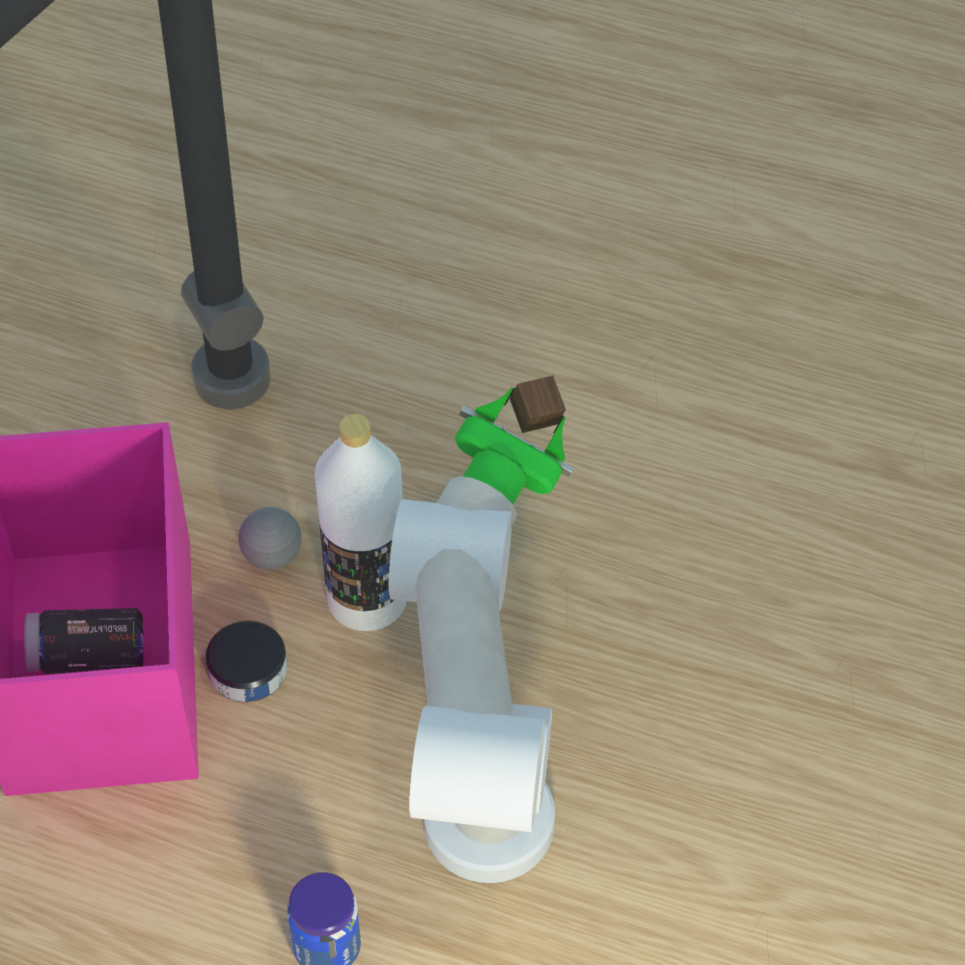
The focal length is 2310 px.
Work out how far the jar at (323, 921) is from the camera's viewpoint. Reply in plain English. -> Around 219 centimetres.
From the camera, how far is the surface at (2, 951)? Reply in plain English. -> Its depth is about 229 centimetres.
Okay, the cube at (537, 403) versus the surface at (550, 86): which one's closer to the camera? Reply in plain English. -> The cube at (537, 403) sits closer.
Camera distance of the can at (246, 661)? Reply in plain English. -> Estimated at 244 centimetres.
